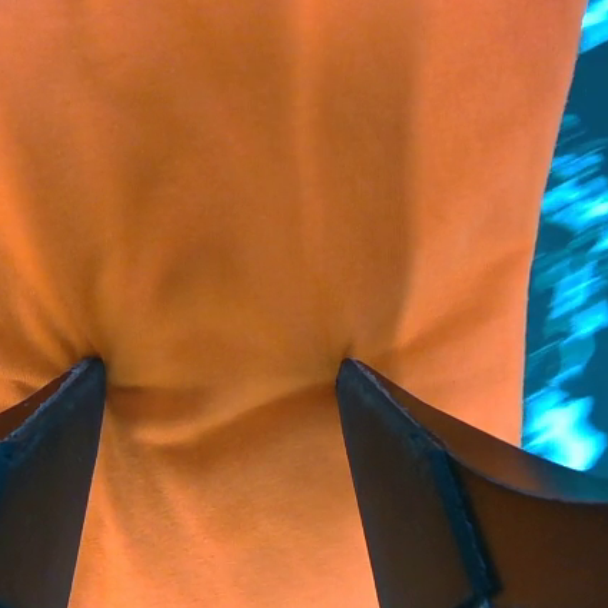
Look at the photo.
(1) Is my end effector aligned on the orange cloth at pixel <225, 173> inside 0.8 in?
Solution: no
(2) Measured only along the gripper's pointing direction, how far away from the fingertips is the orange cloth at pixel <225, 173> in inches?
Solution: 1.3 in along the approach axis.
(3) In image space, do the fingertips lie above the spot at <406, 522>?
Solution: Yes.
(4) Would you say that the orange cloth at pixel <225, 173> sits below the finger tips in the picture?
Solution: No.
